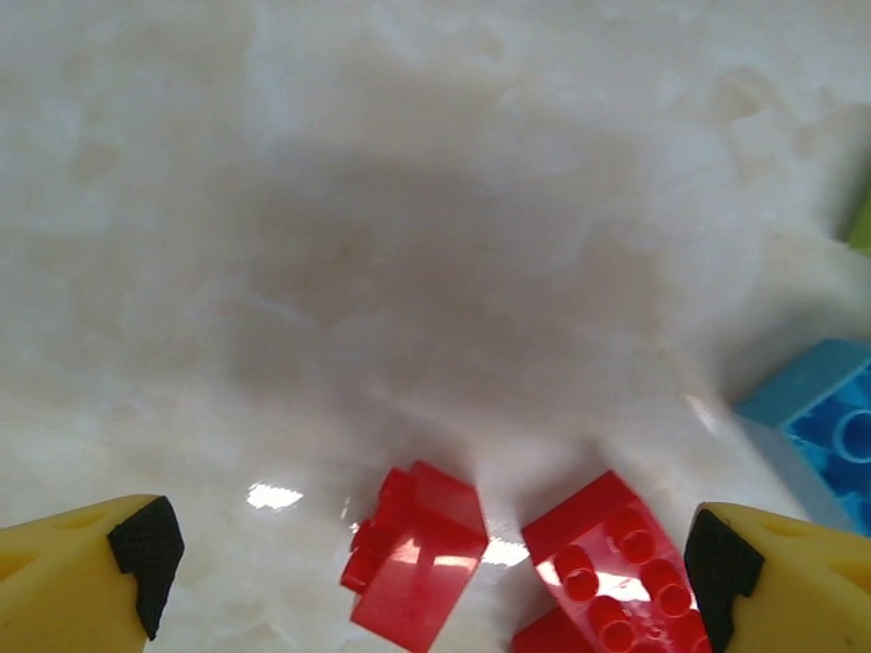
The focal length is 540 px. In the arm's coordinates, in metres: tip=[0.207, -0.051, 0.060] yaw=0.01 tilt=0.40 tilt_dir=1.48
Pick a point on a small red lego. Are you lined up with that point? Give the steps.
Small red lego: at (414, 561)
Going straight down, the gripper lands at: (422, 444)
Error right in the image ≈ -0.002 m
Error up in the image ≈ -0.017 m
Image right, in the arm's axes = (cos(yaw), sin(yaw)) = (cos(0.01), sin(0.01)) = (1.000, 0.010)
Image up, in the arm's axes = (-sin(yaw), cos(yaw)) = (-0.010, 1.000)
Move = error right · image right + error up · image up = -0.002 · (1.000, 0.010) + (-0.017) · (-0.010, 1.000) = (-0.002, -0.017) m
New position = tip + move = (0.207, -0.051) + (-0.002, -0.017) = (0.205, -0.068) m
Length of the move = √((-0.002)² + (-0.017)²) = 0.017 m
Lined up (within 0.02 m)? 0.017 < 0.02, so yes
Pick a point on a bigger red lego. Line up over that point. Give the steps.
Bigger red lego: at (613, 543)
Going straight down, the gripper lands at: (422, 444)
Error right in the image ≈ 0.046 m
Error up in the image ≈ -0.018 m
Image right, in the arm's axes = (cos(yaw), sin(yaw)) = (cos(0.01), sin(0.01)) = (1.000, 0.010)
Image up, in the arm's axes = (-sin(yaw), cos(yaw)) = (-0.010, 1.000)
Move = error right · image right + error up · image up = 0.046 · (1.000, 0.010) + (-0.018) · (-0.010, 1.000) = (0.046, -0.018) m
New position = tip + move = (0.207, -0.051) + (0.046, -0.018) = (0.253, -0.069) m
Length of the move = √(0.046² + (-0.018)²) = 0.049 m
Lined up before moving (within 0.02 m)? 0.049 ≥ 0.02, so no
